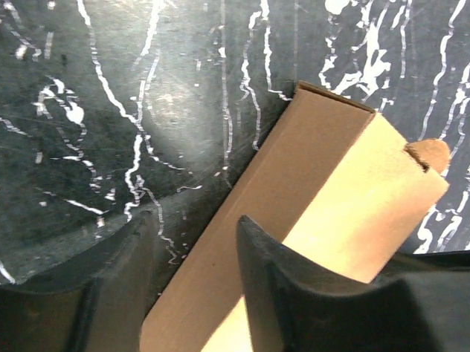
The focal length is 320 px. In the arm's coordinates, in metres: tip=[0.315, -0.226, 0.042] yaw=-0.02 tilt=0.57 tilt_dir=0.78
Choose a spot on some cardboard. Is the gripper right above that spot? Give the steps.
Cardboard: pixel (339, 188)
Spot straight below the gripper: (175, 195)
Error right in the image ~ 0.057 m
Error up in the image ~ 0.018 m
Image right, in the arm's axes = (cos(yaw), sin(yaw)) = (cos(-0.02), sin(-0.02)) = (1.000, -0.020)
Image up, in the arm's axes = (-sin(yaw), cos(yaw)) = (0.020, 1.000)
Move = error right * image right + error up * image up = 0.057 * (1.000, -0.020) + 0.018 * (0.020, 1.000) = (0.057, 0.017) m
Target = tip + move = (0.315, -0.226) + (0.057, 0.017) = (0.372, -0.209) m
Length of the move = sqrt(0.057**2 + 0.017**2) = 0.059 m
Lined up (within 0.02 m)? 0.059 >= 0.02, so no
